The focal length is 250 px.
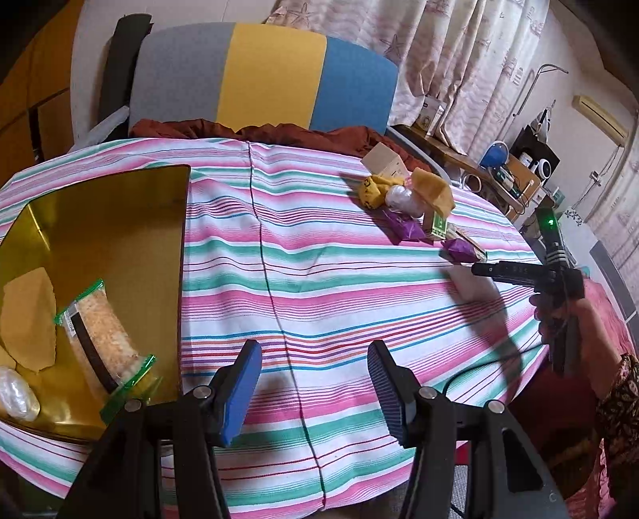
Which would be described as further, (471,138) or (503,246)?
(471,138)

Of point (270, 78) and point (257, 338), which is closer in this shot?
point (257, 338)

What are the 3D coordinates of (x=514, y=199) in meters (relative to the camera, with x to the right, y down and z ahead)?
(1.550, -0.615, 1.360)

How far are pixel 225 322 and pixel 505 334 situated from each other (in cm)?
37.3

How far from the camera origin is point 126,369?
117mm

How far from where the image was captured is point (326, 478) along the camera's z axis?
132 millimetres

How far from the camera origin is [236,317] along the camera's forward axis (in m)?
0.192

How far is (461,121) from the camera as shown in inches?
43.73

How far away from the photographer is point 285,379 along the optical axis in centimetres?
17.0

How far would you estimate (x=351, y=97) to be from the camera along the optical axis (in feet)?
2.722

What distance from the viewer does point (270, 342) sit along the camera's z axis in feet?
0.610

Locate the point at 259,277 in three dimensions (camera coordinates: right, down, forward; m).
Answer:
(-0.051, -0.001, 0.225)

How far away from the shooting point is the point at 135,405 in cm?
6.1

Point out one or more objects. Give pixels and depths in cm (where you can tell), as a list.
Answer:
- cracker packet [102,339]
- striped tablecloth [320,280]: 24.7 cm
- gold tray [100,224]
- yellow sponge [28,319]

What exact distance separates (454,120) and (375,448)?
1.621 meters

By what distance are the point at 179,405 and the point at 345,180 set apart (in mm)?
425

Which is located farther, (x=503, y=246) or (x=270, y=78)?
(x=270, y=78)
